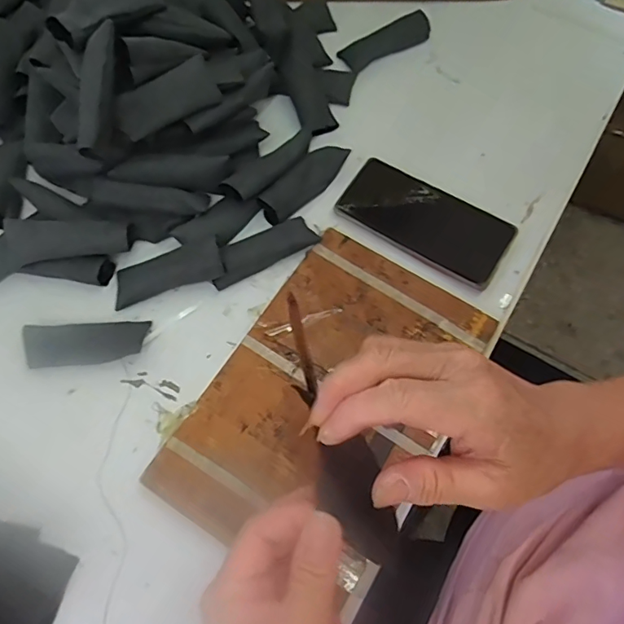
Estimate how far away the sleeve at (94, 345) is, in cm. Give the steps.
Endpoints: (22, 337), (149, 332)
Actual span ~ 10.9 cm
Span in pixels = sqrt((149 - 22)**2 + (337 - 332)**2) = 127 px
Focal length ~ 490 px
Depth = focal length * actual span / span in pixels = 490 * 10.9 / 127 = 42.1 cm
